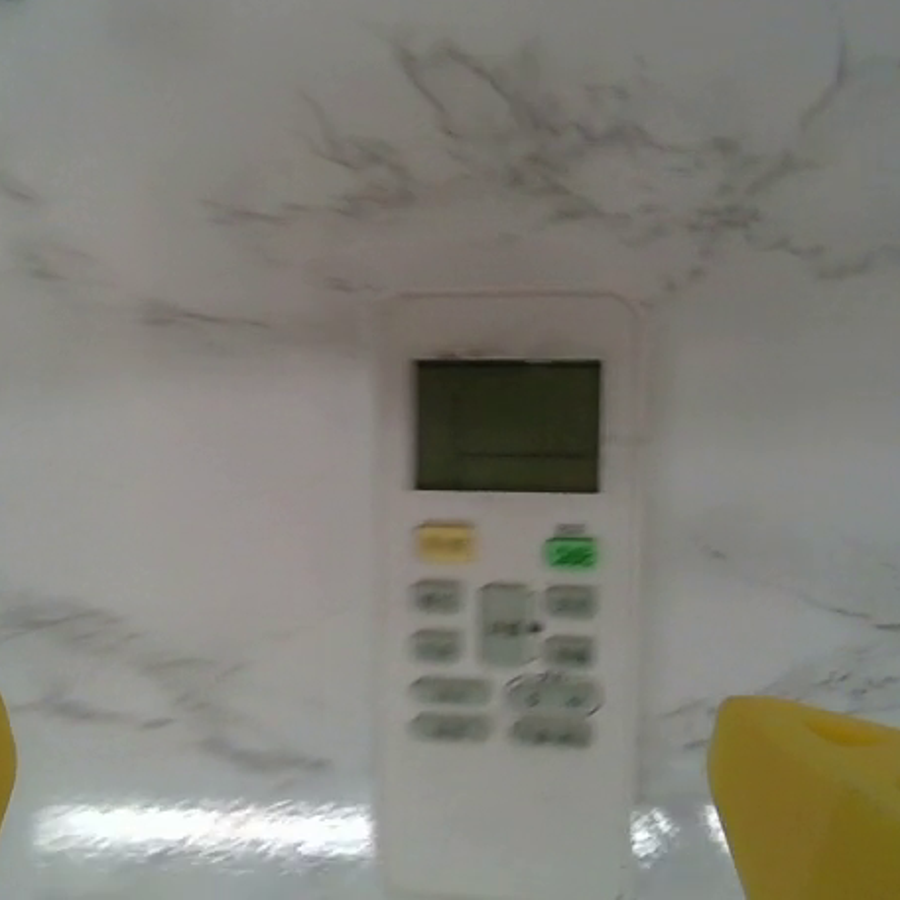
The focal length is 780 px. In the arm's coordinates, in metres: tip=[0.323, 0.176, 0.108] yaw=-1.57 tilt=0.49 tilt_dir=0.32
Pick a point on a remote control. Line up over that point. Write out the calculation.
Remote control: pixel (511, 392)
Going straight down, the gripper lands at: (423, 603)
Error right in the picture ≈ 0.019 m
Error up in the picture ≈ 0.047 m
Picture right, in the arm's axes = (cos(yaw), sin(yaw)) = (cos(-1.57), sin(-1.57)) = (0.001, -1.000)
Picture up, in the arm's axes = (-sin(yaw), cos(yaw)) = (1.000, 0.001)
Move = error right · picture right + error up · picture up = 0.019 · (0.001, -1.000) + 0.047 · (1.000, 0.001) = (0.047, -0.019) m
New position = tip + move = (0.323, 0.176) + (0.047, -0.019) = (0.370, 0.157) m
Length of the move = √(0.047² + (-0.019)²) = 0.051 m
Already lined up (within 0.02 m)? 0.051 ≥ 0.02, so no
